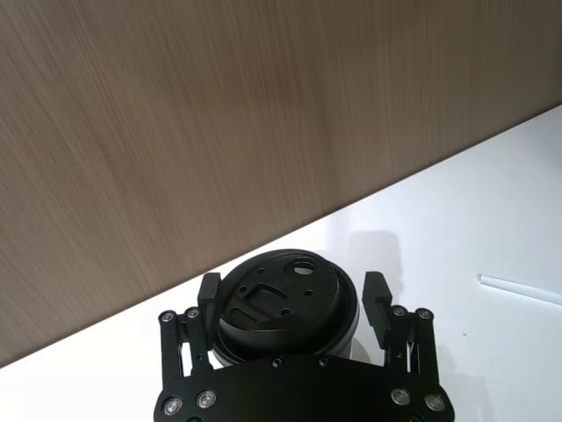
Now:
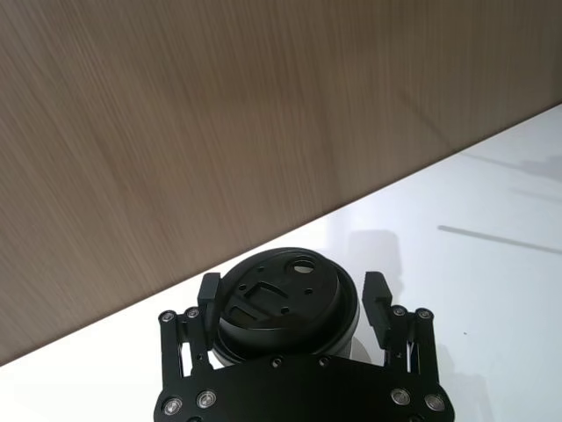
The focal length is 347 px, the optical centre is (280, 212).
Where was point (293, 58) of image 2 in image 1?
[293, 59]
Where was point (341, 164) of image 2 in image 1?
[341, 165]
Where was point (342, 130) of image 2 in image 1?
[342, 131]
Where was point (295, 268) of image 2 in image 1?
[295, 270]
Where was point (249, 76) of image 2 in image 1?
[250, 77]
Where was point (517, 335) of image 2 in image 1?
[518, 335]
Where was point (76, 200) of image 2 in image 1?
[77, 201]
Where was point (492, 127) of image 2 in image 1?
[493, 128]
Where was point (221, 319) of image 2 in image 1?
[221, 320]
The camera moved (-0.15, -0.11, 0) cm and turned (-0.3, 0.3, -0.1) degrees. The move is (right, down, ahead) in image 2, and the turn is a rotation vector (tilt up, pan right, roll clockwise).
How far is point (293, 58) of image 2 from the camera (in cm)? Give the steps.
Same point in image 1: (293, 59)
Lens distortion: small
With the camera's turn undone = (293, 59) rotated by (0.3, -0.3, 0.1) degrees = (291, 57)
Parallax in x = 291 − 293 = -2 px, too small to triangulate
Depth by eye ≈ 35.8 cm
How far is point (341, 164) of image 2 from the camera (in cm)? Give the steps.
Same point in image 1: (341, 165)
Lens distortion: small
With the camera's turn undone = (341, 165) rotated by (0.3, -0.3, 0.1) degrees = (339, 163)
Parallax in x = 339 − 341 = -2 px, too small to triangulate
Depth by eye ≈ 43.8 cm
